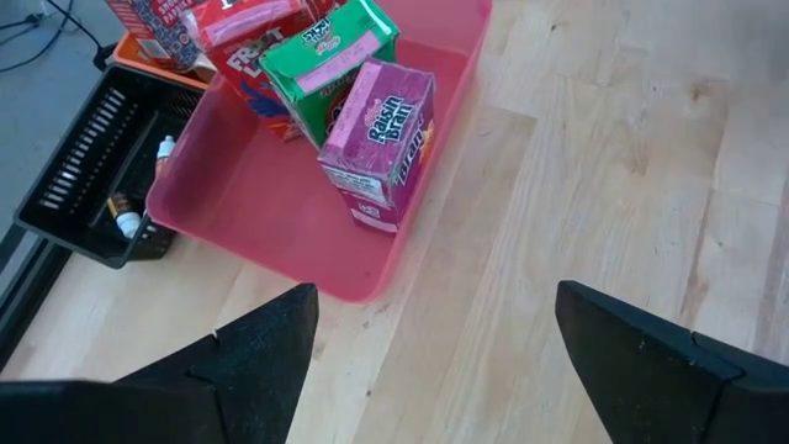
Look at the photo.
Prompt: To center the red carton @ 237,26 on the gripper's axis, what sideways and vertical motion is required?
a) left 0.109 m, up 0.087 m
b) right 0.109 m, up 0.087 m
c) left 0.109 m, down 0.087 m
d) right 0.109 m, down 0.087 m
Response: a

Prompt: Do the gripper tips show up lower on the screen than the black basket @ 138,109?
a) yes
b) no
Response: a

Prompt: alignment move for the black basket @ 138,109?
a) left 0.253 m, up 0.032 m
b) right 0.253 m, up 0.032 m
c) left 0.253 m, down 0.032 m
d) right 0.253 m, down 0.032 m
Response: a

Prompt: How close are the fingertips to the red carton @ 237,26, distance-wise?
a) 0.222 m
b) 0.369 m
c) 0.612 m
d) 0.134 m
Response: a

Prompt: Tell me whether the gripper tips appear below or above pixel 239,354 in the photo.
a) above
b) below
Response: a

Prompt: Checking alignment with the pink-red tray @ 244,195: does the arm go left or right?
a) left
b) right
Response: a

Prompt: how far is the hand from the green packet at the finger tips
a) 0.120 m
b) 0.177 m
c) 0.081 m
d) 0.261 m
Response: b

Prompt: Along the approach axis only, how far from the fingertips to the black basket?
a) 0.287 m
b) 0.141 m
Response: a

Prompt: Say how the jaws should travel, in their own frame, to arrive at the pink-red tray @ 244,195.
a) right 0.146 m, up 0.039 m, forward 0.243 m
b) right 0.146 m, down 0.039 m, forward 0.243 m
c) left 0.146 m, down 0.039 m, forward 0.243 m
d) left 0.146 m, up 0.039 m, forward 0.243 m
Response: c

